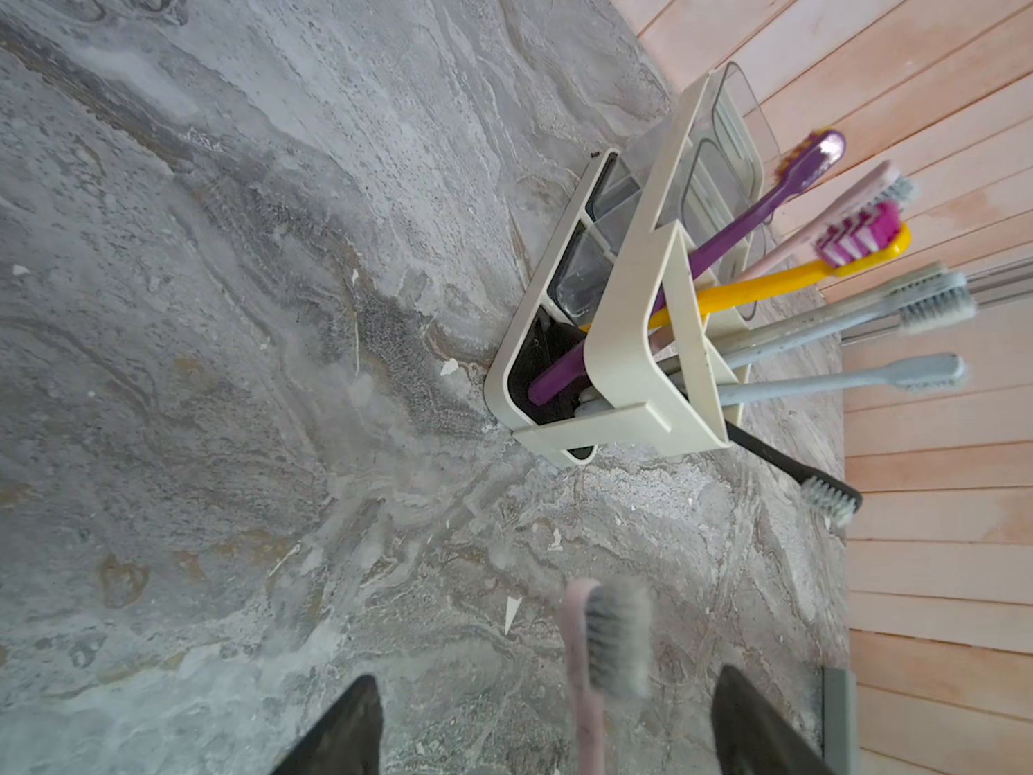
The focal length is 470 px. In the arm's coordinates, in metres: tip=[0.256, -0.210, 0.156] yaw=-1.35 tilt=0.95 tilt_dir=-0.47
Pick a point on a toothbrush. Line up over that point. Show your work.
Toothbrush: pixel (820, 151)
Going straight down, the gripper lands at: (326, 609)
Error right in the picture ≈ 0.114 m
Error up in the picture ≈ 0.165 m
Picture right, in the arm's axes = (cos(yaw), sin(yaw)) = (cos(-1.35), sin(-1.35)) = (0.219, -0.976)
Picture up, in the arm's axes = (-sin(yaw), cos(yaw)) = (0.976, 0.219)
Move = error right × picture right + error up × picture up = 0.114 × (0.219, -0.976) + 0.165 × (0.976, 0.219) = (0.186, -0.075) m
New position = tip + move = (0.256, -0.210) + (0.186, -0.075) = (0.442, -0.285) m
Length of the move = √(0.186² + (-0.075)²) = 0.201 m
Lined up before moving (within 0.02 m)? 0.201 ≥ 0.02, so no
